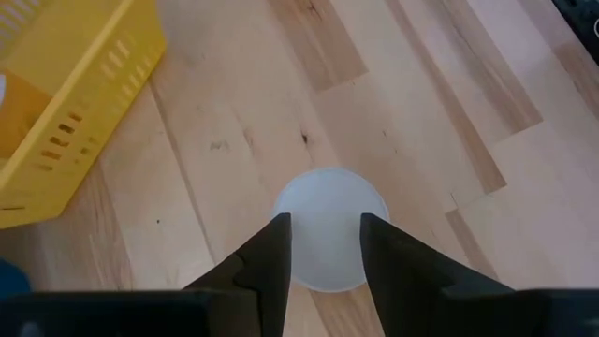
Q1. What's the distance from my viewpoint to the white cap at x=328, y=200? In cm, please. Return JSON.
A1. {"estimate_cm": 11.3}

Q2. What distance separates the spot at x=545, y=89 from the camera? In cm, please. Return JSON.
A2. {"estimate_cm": 19.6}

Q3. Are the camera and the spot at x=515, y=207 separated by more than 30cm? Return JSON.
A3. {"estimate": false}

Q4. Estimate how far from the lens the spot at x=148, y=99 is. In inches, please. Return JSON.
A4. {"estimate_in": 7.6}

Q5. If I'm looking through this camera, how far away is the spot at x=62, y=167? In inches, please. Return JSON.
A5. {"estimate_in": 6.0}

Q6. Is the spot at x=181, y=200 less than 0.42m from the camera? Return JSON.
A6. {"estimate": true}

